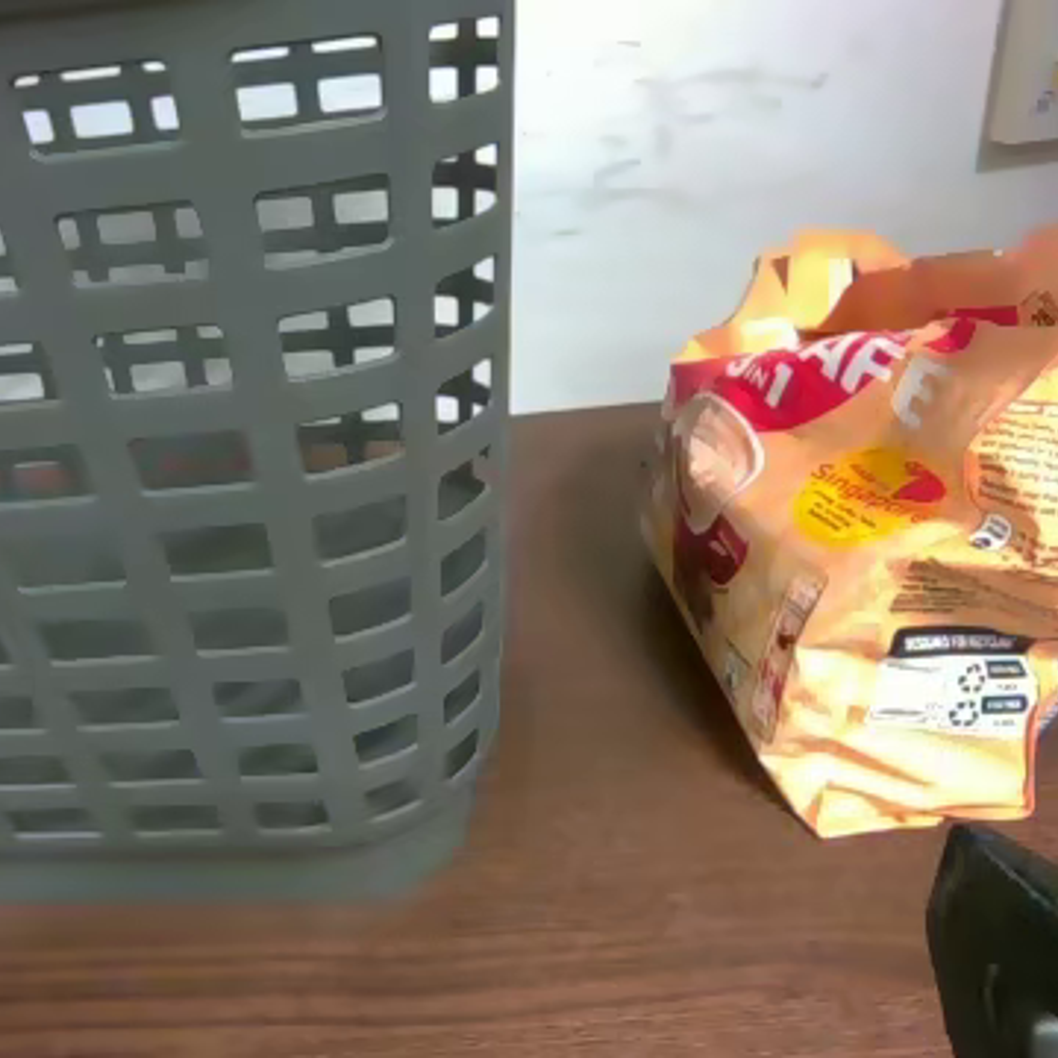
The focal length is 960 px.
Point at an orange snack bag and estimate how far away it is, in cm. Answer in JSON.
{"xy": [909, 530], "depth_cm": 27.1}
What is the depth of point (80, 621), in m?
0.23
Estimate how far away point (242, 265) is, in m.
0.17
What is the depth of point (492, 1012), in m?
0.26
